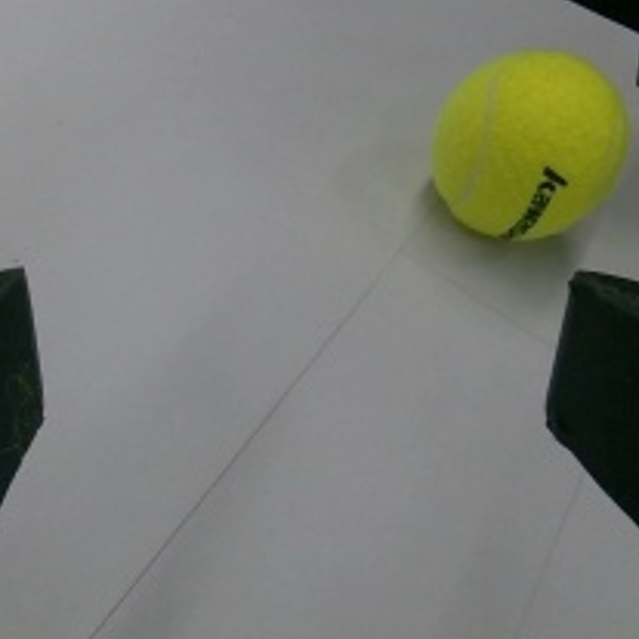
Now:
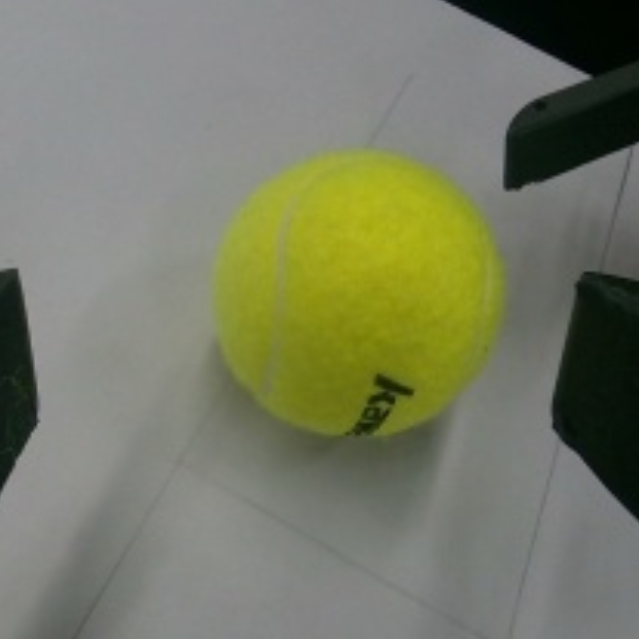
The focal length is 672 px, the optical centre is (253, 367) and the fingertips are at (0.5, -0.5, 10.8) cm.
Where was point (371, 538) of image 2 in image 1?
[529, 311]
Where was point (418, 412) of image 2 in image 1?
[565, 216]
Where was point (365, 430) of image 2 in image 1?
[530, 219]
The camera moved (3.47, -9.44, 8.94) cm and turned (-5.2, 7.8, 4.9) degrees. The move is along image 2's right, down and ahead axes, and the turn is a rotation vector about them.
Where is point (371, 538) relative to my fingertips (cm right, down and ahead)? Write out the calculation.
Same point in image 1: (529, 311)
Lens distortion: small
With the camera's turn undone = (529, 311) rotated by (5.2, -7.8, -4.9) degrees = (422, 234)
Disparity in y = 234 − 538 = -304 px
Pixels from centre = 234 − 367 = -133 px
Depth = (focal length × move down − pixels from centre × move ahead) ÷ disparity = (672 × (-9.44) − (-133) × 8.94) ÷ (-304) = (-6343.68 − (-1189.02)) ÷ (-304) = -5154.66 ÷ (-304) = 17.0 cm
Right of the camera = (x − centre x) × depth ÷ focal length = (371 − 253) × 17.0 ÷ 672 = 3.0 cm
Down from the camera = (y − centre y) × depth ÷ focal length = (538 − 367) × 17.0 ÷ 672 = 4.3 cm
From the fingertips = (right, down, depth) − fingertips = (3.0, 4.3, 17.0) − (0.5, -0.5, 10.8) = (2.5, 4.8, 6.2) cm
Between the fingers? no
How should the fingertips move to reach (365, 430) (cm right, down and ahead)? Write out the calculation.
Same point in image 1: (530, 219)
Lens distortion: small
With the camera's turn undone = (530, 219) rotated by (5.2, -7.8, -4.9) degrees = (418, 143)
Disparity in y = 143 − 430 = -287 px
Pixels from centre = 143 − 367 = -224 px
Depth = (focal length × move down − pixels from centre × move ahead) ÷ disparity = (672 × (-9.44) − (-224) × 8.94) ÷ (-287) = (-6343.68 − (-2002.56)) ÷ (-287) = -4341.12 ÷ (-287) = 15.1 cm
Right of the camera = (x − centre x) × depth ÷ focal length = (365 − 253) × 15.1 ÷ 672 = 2.5 cm
Down from the camera = (y − centre y) × depth ÷ focal length = (430 − 367) × 15.1 ÷ 672 = 1.4 cm
From the fingertips = (right, down, depth) − fingertips = (2.5, 1.4, 15.1) − (0.5, -0.5, 10.8) = (2.0, 1.9, 4.3) cm
Between the fingers? no
